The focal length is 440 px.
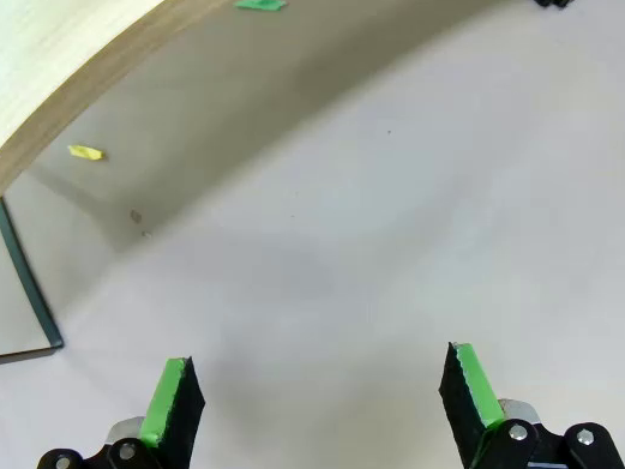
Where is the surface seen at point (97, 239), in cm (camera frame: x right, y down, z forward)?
(-13.7, 0.2, 25.6)

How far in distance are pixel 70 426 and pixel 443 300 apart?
25.5 cm

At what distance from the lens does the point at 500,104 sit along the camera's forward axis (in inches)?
9.22

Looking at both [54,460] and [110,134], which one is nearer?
[54,460]

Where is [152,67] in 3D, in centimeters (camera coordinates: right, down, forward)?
(-10.7, -11.2, 26.5)

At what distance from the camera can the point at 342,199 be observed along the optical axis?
23.9 centimetres

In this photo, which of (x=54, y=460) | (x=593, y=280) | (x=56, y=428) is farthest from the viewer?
(x=56, y=428)

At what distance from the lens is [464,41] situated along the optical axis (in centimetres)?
24.1

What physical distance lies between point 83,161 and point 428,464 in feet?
0.95

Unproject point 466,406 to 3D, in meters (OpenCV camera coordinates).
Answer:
(0.043, 0.048, 0.112)

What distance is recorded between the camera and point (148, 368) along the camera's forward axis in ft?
0.80

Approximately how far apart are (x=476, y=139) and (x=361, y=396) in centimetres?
15.8

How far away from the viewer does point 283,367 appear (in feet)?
0.77

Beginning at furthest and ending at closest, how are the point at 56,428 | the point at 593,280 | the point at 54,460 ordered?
the point at 56,428, the point at 593,280, the point at 54,460

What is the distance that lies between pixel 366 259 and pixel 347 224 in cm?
2.2

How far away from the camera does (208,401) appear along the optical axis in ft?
0.77

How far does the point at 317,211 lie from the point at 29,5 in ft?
0.58

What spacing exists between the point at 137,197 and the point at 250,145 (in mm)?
78

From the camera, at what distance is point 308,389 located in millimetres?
230

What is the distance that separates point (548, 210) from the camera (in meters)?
0.22

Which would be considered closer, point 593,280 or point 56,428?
point 593,280

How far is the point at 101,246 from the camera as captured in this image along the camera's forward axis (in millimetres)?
255
